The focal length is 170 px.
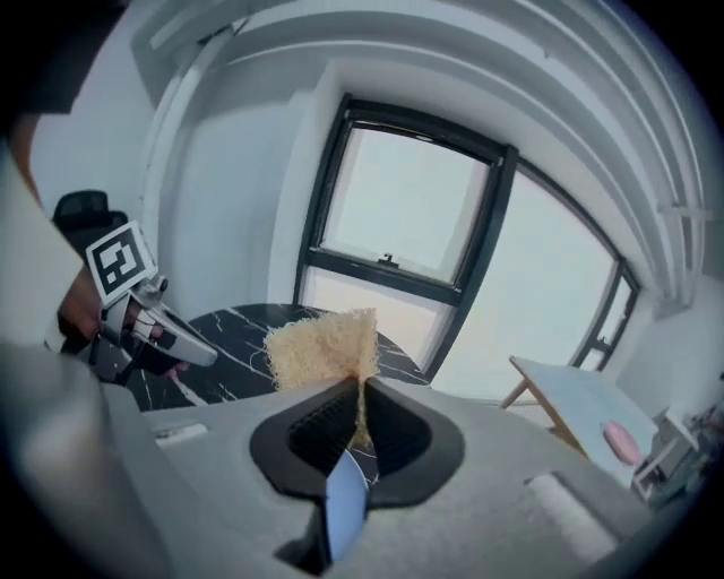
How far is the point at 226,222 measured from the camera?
586mm

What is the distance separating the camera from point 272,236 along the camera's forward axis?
58.7 cm

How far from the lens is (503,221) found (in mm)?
688

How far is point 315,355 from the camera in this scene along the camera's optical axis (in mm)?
105

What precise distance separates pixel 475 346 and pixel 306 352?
124.4cm

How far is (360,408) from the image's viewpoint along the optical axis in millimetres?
97

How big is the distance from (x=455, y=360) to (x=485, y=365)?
283 millimetres

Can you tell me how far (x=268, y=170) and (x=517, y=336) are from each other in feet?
5.590

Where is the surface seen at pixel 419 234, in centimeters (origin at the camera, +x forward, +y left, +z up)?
(88.1, -30.2, 29.8)

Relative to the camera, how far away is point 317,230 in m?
0.842

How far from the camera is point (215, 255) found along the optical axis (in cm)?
63.5

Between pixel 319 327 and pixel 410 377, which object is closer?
pixel 319 327

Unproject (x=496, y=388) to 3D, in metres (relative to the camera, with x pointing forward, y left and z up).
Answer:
(1.099, -1.113, -0.836)

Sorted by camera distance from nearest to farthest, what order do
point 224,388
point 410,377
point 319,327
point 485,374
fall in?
point 319,327
point 224,388
point 410,377
point 485,374

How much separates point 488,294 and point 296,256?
1111 mm

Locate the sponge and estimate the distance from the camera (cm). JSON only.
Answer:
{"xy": [321, 345], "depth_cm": 10.7}

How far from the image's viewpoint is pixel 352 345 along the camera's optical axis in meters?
0.108

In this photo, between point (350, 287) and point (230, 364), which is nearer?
point (230, 364)
